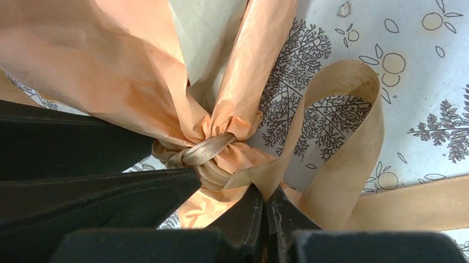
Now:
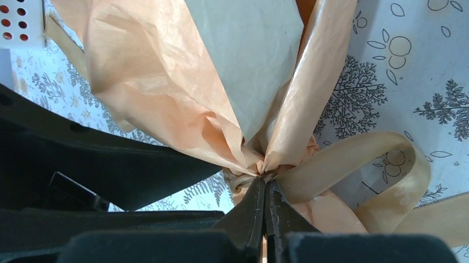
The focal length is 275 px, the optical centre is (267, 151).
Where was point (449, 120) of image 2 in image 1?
[443, 141]
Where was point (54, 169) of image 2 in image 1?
out of view
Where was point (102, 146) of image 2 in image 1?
moved
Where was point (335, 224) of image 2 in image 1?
hidden
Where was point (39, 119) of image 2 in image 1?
moved
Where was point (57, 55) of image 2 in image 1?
out of view
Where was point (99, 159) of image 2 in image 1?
moved
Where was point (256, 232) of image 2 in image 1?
on the gripper
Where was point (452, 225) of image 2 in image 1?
hidden
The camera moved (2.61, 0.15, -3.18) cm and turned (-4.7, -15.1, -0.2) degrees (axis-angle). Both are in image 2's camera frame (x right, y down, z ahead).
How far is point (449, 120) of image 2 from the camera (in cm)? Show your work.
In image 1: (443, 141)
Lens distortion: small
Without the rotation = (443, 141) rotated by (4.7, 15.1, 0.2) degrees = (572, 114)
Disparity in x = 572 - 449 = 123 px
Pixels from centre = 572 - 267 = 305 px
Depth = (focal length * move right - pixels from centre * move ahead) / disparity = (275 * 2.61 - 305 * (-3.18)) / 123 = (717.75 - (-969.9)) / 123 = 1687.65 / 123 = 13.7 cm
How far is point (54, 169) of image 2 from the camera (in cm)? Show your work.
In image 1: out of view, so can't triangulate
Depth by eye: about 14.4 cm
